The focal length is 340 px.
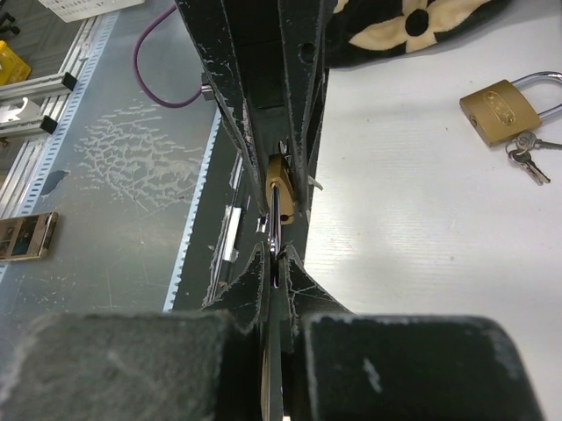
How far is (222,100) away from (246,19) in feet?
0.124

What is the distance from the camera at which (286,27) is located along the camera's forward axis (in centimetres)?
15.0

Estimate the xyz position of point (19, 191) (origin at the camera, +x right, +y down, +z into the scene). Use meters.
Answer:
(-0.485, -0.037, 0.630)

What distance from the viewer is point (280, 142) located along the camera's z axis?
0.606 feet

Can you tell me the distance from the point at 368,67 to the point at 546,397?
0.401 meters

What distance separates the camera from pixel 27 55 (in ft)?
8.924

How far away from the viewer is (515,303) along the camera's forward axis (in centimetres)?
30.0

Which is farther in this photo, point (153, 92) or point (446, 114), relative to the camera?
point (153, 92)

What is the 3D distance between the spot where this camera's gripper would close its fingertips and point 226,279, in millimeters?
274

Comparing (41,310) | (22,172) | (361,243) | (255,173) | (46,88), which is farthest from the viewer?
(46,88)

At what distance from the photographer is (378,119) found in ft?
1.382

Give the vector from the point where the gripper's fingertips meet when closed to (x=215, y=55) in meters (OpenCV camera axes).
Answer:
(-0.028, -0.089, 0.008)

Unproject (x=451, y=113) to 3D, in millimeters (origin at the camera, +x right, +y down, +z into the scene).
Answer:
(196, -112, 390)

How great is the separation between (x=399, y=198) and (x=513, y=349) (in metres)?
0.358

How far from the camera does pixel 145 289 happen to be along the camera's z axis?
44.3 centimetres

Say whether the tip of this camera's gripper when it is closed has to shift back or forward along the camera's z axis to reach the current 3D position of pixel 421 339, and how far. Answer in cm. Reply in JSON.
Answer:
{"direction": "back", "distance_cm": 11.6}

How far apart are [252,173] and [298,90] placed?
47 millimetres

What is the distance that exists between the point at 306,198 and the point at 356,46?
34.5 cm

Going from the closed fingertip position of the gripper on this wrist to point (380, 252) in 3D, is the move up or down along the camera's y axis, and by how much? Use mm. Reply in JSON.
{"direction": "down", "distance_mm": 26}

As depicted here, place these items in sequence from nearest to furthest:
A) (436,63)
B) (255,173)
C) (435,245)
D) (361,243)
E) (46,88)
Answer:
(255,173), (435,245), (361,243), (436,63), (46,88)

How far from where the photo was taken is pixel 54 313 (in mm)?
483

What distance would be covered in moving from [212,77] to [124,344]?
15.1 cm

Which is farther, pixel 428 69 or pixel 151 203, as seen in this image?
pixel 151 203

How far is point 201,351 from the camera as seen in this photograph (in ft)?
0.107

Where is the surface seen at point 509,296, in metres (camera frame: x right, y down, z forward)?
(0.204, 0.076, 0.303)

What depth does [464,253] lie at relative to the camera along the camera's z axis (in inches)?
12.97

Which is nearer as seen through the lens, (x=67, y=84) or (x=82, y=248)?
(x=82, y=248)
